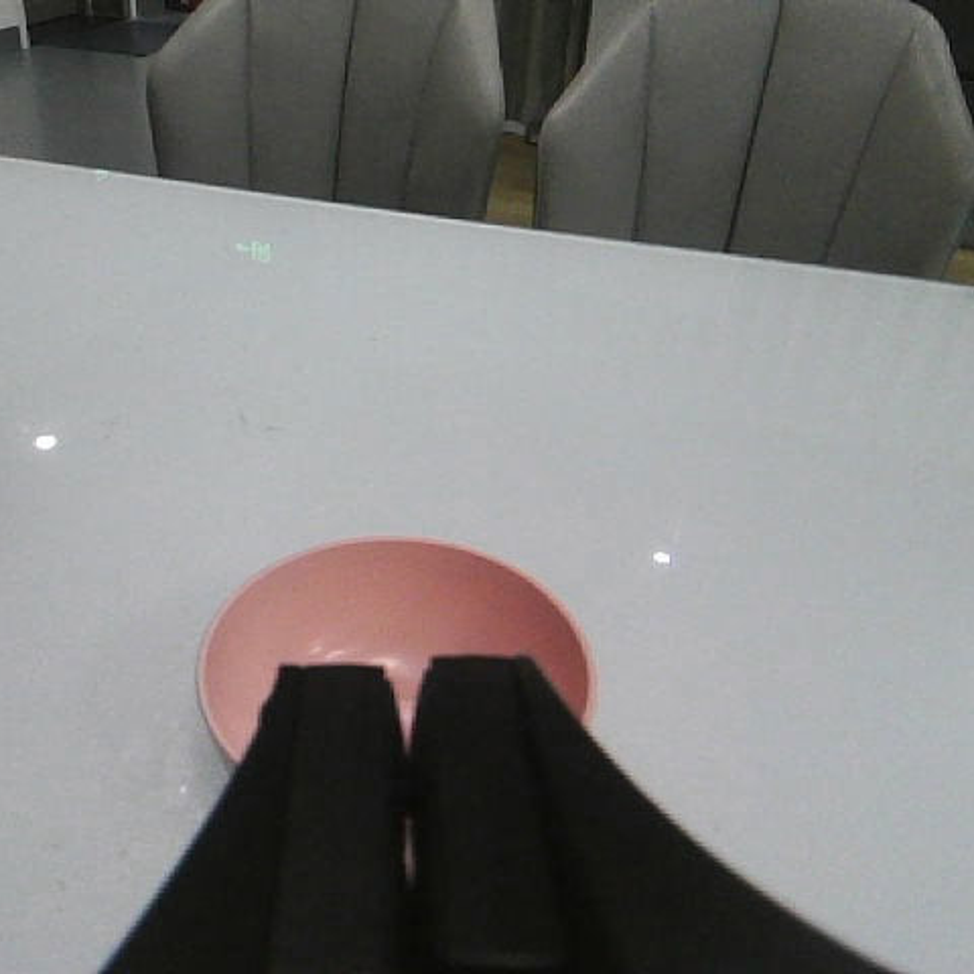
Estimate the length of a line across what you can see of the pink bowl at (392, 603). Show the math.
Real size ≈ 13.6 cm
Edges: (202, 661), (569, 617)
Size in pixels = √((569 - 202)² + (661 - 617)²) = 370 px
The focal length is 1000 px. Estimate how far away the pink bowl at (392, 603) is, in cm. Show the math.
Depth = focal length × real size / size in pixels = 1000 × 13.6 / 370 = 36.8 cm
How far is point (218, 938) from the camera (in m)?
0.072
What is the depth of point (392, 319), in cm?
71.9
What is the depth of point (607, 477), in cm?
55.2
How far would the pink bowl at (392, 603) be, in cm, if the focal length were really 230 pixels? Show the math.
Depth = focal length × real size / size in pixels = 230 × 13.6 / 370 = 8.5 cm
